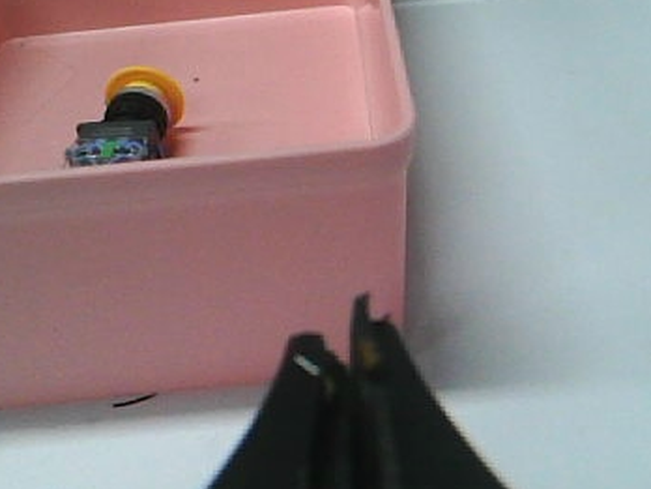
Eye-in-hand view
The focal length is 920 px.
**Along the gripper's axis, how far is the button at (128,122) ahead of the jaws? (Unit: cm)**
29.5 cm

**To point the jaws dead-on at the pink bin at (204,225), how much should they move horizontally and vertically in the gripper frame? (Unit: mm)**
Left 41 mm, down 47 mm

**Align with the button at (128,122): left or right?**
Left

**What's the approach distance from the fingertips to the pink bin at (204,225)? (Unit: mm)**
152 mm

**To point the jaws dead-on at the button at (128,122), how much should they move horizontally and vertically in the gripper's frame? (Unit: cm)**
Left 9.6 cm, down 6.4 cm

